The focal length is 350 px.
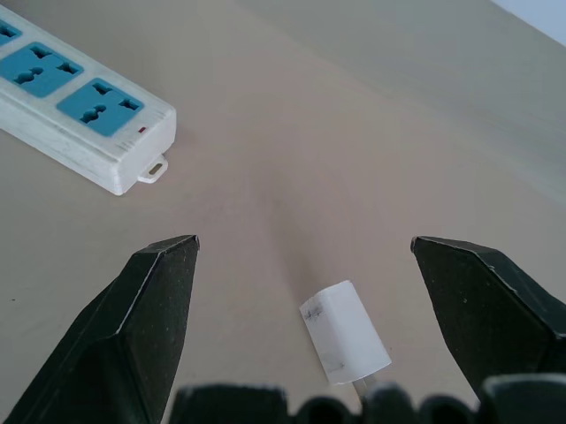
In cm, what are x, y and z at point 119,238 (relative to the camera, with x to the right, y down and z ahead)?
(-8.4, 1.5, 18.5)

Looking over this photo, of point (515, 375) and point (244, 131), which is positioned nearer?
point (515, 375)

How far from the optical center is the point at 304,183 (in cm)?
24.3

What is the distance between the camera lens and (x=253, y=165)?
0.774 ft

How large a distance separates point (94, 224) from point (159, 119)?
66mm

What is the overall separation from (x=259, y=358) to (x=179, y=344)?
0.354 feet

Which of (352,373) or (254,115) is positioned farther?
(254,115)

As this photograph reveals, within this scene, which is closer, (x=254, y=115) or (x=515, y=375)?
(x=515, y=375)

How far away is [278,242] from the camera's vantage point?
216 mm

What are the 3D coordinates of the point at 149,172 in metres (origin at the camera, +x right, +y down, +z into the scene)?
(-0.077, -0.023, 0.208)

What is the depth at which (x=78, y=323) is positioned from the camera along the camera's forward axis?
0.061 metres

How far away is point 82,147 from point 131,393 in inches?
5.75

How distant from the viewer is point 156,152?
20.4 centimetres

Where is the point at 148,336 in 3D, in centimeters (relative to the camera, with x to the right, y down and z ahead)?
(-2.5, 2.4, 6.6)

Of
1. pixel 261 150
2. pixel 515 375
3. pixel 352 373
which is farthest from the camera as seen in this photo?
pixel 261 150

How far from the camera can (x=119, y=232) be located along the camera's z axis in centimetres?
18.7

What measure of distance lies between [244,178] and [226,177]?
1.2 cm

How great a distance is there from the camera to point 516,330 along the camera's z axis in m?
0.063

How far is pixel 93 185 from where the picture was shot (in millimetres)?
192

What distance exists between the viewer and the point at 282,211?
227 millimetres

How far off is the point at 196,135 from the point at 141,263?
0.172m

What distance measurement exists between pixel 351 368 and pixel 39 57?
0.759 feet

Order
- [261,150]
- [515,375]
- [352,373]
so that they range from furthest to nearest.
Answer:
[261,150], [352,373], [515,375]
